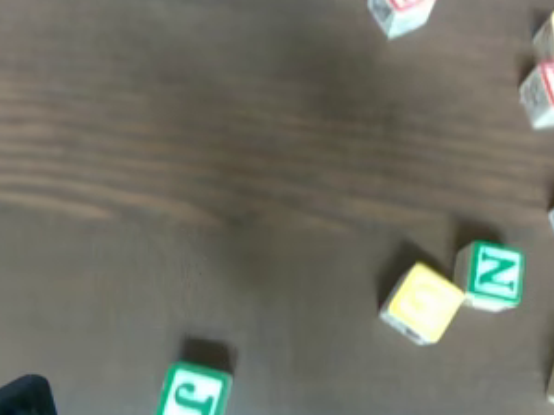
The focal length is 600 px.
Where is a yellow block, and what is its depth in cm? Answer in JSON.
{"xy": [427, 297], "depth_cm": 30.9}
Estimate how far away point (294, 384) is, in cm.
32.0
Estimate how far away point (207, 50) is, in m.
0.37
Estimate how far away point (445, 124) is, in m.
0.37
